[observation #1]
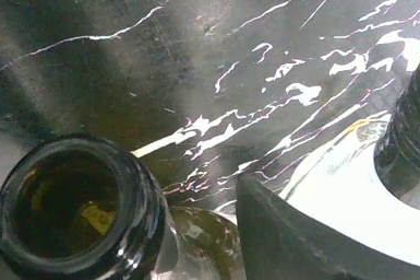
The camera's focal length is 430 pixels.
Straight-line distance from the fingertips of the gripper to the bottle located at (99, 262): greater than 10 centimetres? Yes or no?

no

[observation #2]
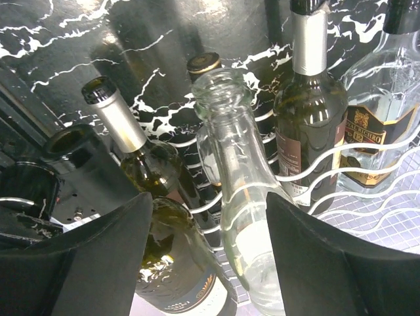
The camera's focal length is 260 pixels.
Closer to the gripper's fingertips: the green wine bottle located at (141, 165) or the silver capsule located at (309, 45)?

the green wine bottle

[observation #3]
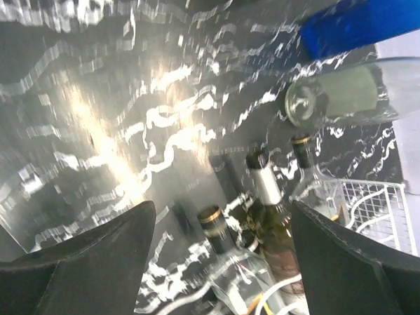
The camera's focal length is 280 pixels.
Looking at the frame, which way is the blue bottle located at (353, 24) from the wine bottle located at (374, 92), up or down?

up

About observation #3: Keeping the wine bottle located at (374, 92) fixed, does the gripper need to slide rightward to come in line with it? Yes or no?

yes

